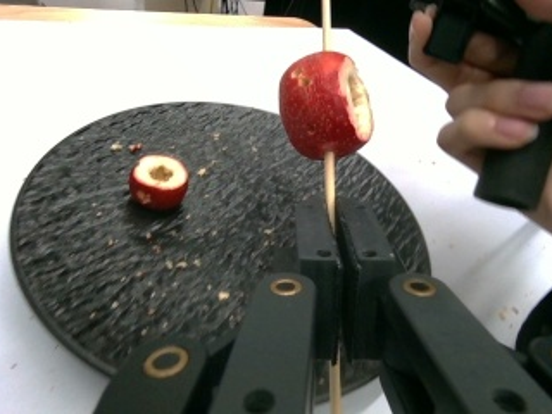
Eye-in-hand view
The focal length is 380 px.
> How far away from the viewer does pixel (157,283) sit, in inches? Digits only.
6.5
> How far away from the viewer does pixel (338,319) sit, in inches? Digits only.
3.2
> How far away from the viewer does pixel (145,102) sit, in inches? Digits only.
11.5
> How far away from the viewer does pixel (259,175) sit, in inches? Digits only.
9.6
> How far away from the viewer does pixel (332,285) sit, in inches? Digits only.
3.1
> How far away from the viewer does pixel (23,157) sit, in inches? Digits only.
8.6
